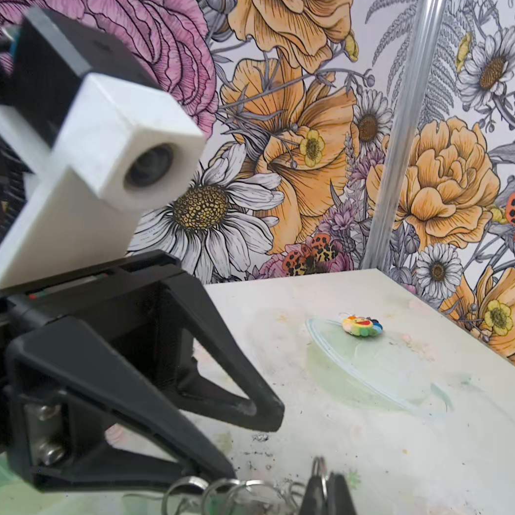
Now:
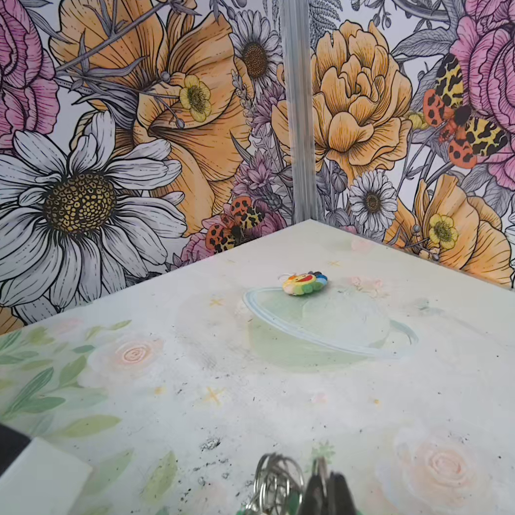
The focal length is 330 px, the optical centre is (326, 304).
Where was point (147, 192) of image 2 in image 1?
[252, 211]
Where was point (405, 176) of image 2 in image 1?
[475, 258]
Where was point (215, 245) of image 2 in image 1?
[289, 268]
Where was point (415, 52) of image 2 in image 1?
[510, 158]
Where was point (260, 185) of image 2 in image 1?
[341, 228]
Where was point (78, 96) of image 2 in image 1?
[227, 129]
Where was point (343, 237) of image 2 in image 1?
[403, 294]
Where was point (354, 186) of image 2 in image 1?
[424, 252]
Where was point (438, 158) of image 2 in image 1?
[509, 252]
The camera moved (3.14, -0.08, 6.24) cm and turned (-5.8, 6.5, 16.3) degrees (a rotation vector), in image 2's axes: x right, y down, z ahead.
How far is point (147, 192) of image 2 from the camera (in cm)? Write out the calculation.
Match in image 1: (252, 211)
Lens distortion: small, but non-square pixels can throw off triangulation
Depth by eye ≈ 58.1 cm
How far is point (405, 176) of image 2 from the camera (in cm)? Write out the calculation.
Match in image 1: (475, 258)
Lens distortion: small, but non-square pixels can throw off triangulation
Depth by eye ≈ 62.5 cm
